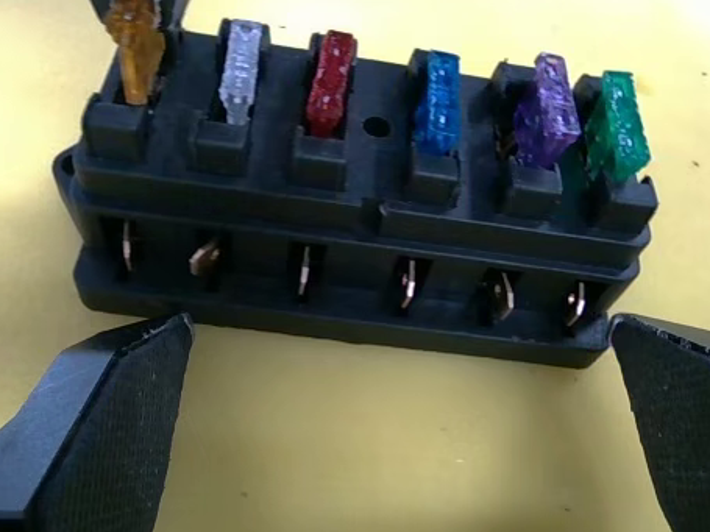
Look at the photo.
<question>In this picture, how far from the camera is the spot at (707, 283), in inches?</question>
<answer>5.3 in</answer>
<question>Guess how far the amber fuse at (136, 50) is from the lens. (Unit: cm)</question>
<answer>8.9 cm</answer>
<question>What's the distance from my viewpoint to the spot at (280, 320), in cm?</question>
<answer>10.7 cm</answer>
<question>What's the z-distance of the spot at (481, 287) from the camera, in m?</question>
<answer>0.109 m</answer>
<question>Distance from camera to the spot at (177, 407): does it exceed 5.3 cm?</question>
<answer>Yes</answer>
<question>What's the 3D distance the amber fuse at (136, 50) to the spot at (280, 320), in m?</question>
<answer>0.049 m</answer>
